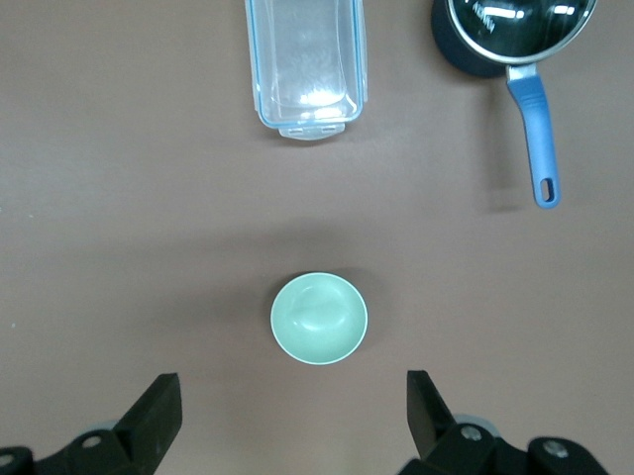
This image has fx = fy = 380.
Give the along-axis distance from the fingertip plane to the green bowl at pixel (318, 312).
40.1 centimetres.
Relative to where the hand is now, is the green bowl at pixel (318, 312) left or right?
Right.
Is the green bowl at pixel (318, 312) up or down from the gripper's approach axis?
Down.
